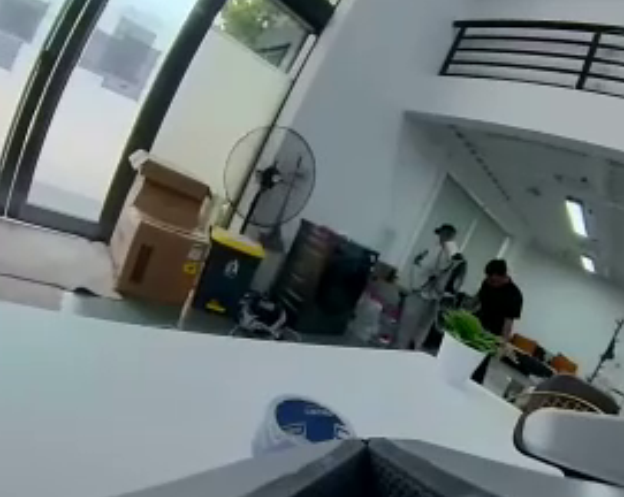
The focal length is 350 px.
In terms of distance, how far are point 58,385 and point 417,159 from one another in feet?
13.04

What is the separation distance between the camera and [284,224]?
9.904ft

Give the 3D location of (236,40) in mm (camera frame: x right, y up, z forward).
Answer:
(-643, 1681, 2619)

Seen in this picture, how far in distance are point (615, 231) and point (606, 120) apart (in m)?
2.42

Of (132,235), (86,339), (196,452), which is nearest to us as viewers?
(196,452)

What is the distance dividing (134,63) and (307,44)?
4.853ft

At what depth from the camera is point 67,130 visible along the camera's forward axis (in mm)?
2200

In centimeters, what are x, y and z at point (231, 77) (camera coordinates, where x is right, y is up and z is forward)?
(-67.7, 139.9, 271.8)

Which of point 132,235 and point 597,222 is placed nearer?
point 132,235

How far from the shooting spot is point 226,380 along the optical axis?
41.9 centimetres

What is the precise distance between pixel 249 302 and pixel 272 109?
170.2cm

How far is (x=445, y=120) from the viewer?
123.25 inches

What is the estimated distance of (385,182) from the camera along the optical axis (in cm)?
366.3

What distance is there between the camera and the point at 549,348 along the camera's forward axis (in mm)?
5065

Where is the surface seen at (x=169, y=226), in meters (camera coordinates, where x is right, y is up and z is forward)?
(-0.916, 0.145, 2.198)

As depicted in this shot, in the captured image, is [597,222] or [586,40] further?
[597,222]

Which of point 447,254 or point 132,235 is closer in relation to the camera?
point 132,235

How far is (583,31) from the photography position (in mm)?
2311

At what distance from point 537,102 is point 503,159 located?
1.60 m

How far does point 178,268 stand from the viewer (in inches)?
85.97

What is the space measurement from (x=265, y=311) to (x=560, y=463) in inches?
98.62

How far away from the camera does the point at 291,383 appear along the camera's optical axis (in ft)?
1.58

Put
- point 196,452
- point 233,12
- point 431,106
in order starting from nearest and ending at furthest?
point 196,452
point 233,12
point 431,106
